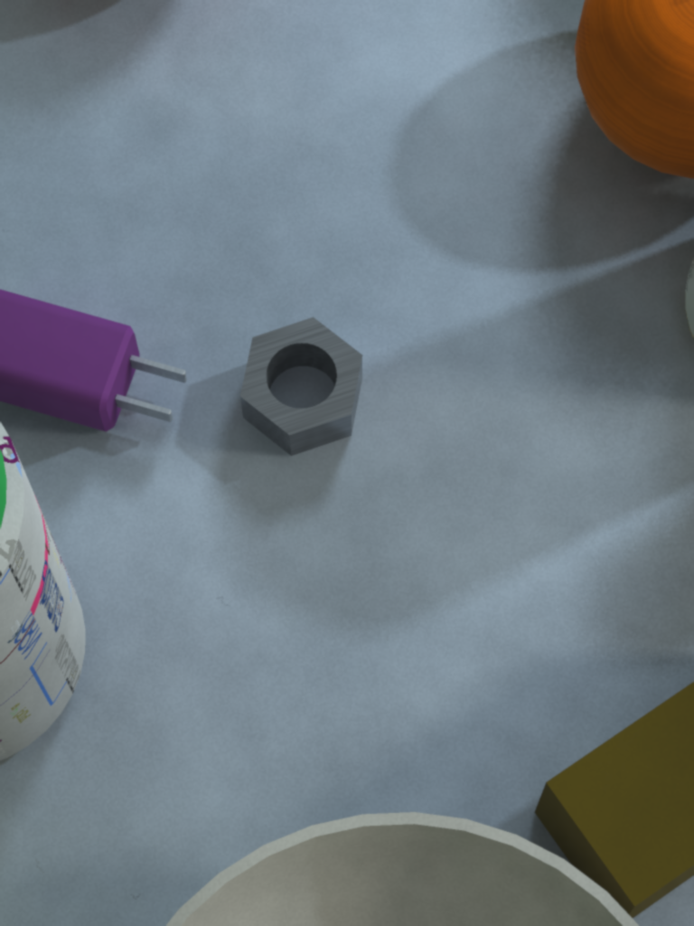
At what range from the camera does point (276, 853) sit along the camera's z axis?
0.538 metres

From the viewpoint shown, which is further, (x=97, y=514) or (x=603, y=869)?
(x=97, y=514)

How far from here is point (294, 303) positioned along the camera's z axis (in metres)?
0.640

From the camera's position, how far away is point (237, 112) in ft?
2.174

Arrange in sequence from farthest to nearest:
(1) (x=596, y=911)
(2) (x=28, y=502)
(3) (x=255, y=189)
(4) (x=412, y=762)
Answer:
(3) (x=255, y=189) > (4) (x=412, y=762) > (1) (x=596, y=911) > (2) (x=28, y=502)

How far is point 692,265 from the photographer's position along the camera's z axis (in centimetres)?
62.5

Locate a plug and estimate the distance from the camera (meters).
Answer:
[71,363], 0.608 meters

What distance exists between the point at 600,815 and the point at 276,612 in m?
0.114

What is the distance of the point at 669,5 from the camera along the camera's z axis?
0.597 m

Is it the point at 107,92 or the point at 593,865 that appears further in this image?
the point at 107,92

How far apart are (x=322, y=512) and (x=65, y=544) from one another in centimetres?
7.4

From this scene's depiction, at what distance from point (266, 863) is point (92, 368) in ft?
0.502

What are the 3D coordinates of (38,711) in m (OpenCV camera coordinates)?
(-0.082, 0.066, 0.571)

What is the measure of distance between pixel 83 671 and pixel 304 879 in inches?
3.71

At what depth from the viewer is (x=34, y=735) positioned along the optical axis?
585 mm

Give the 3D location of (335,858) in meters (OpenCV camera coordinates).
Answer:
(-0.003, 0.101, 0.548)

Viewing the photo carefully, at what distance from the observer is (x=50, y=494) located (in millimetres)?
620

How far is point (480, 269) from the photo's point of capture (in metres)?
0.644
